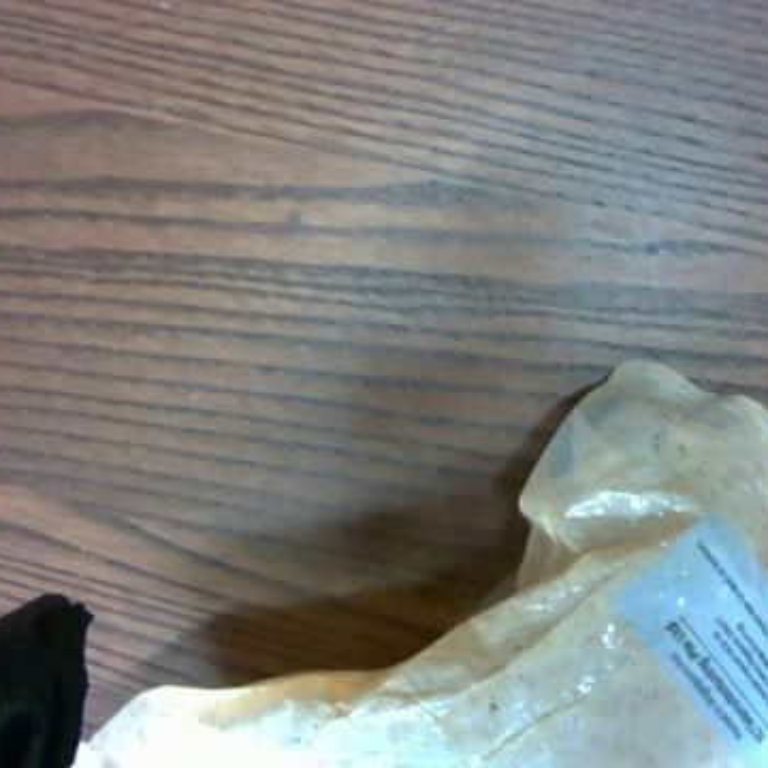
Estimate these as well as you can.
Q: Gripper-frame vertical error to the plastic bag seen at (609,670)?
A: 4.9 cm down
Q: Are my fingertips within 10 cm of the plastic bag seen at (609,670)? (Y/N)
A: Y
